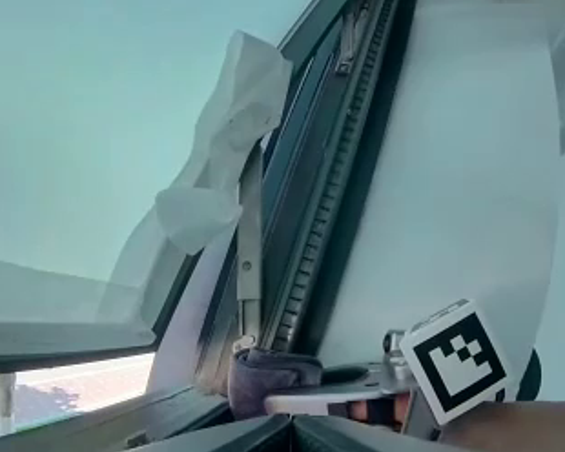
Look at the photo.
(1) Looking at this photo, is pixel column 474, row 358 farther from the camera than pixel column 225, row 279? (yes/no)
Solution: No.
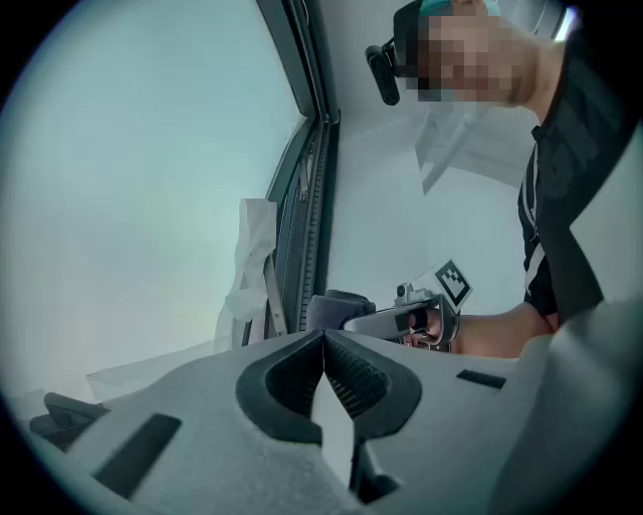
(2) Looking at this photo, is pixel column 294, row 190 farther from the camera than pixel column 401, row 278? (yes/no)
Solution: Yes.
